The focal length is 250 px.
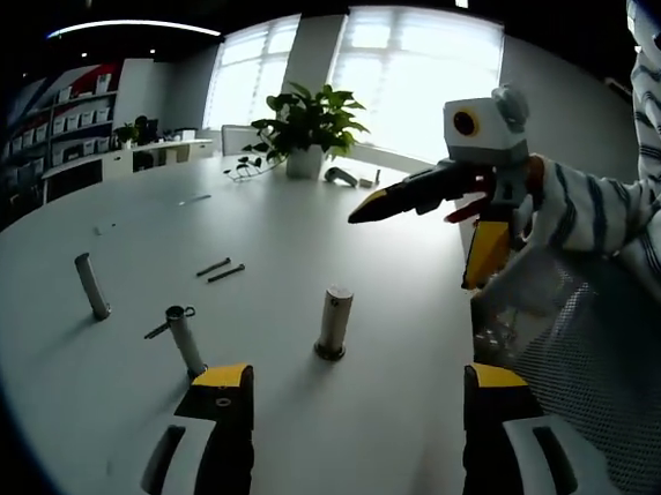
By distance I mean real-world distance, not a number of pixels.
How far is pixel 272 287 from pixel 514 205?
242mm

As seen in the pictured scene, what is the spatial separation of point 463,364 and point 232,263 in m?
0.289

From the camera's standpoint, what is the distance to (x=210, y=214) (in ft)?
1.414

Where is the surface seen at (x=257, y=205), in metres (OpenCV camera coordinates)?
(-0.159, -0.090, 0.508)

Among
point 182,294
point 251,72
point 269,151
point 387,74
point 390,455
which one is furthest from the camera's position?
point 251,72

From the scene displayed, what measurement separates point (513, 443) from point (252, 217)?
46.7cm

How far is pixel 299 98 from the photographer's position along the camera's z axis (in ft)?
2.473

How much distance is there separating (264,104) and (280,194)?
9.873 ft

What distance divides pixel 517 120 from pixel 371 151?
2442mm

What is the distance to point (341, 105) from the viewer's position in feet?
2.492

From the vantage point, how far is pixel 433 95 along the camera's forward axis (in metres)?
1.925

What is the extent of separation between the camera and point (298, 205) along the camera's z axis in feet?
1.784

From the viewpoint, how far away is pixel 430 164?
2168 mm

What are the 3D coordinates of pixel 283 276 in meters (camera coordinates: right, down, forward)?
(-0.056, 0.034, 0.288)

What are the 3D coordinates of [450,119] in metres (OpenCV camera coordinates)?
(0.105, -0.119, 0.182)

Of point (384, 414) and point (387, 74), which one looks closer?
point (384, 414)

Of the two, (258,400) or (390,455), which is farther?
(258,400)

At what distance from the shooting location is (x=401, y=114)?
7.052ft

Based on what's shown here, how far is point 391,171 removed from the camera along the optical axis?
1.663 metres

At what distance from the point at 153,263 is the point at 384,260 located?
33.4cm

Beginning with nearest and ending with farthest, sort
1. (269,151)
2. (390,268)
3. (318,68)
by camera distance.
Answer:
(390,268) < (269,151) < (318,68)

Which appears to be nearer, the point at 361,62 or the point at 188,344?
the point at 188,344

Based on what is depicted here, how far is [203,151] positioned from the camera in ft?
9.137
